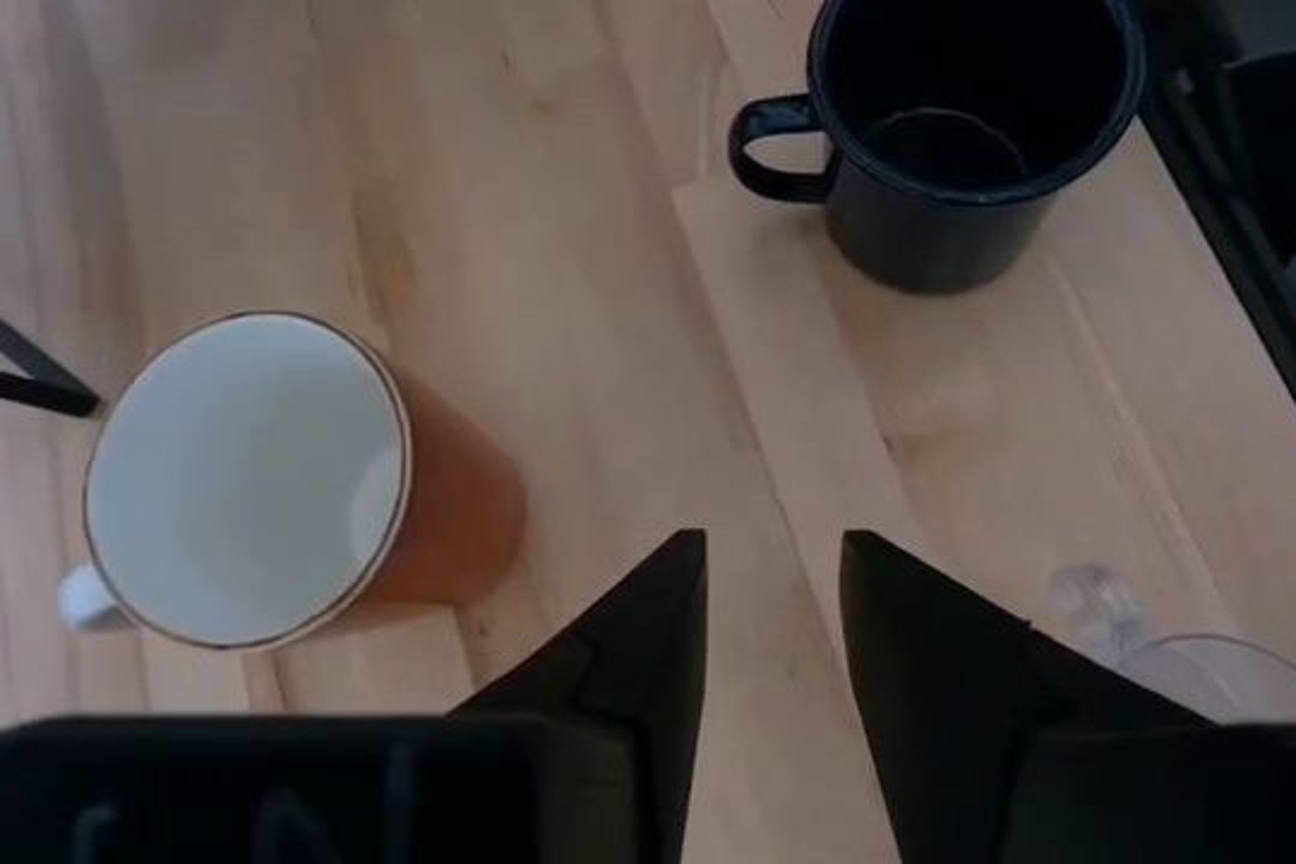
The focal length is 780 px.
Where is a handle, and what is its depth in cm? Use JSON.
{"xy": [90, 608], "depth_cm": 22.0}
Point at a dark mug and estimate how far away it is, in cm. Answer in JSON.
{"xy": [975, 94], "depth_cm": 31.6}
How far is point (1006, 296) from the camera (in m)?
0.314
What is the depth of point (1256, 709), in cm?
26.9
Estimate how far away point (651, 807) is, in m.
0.065
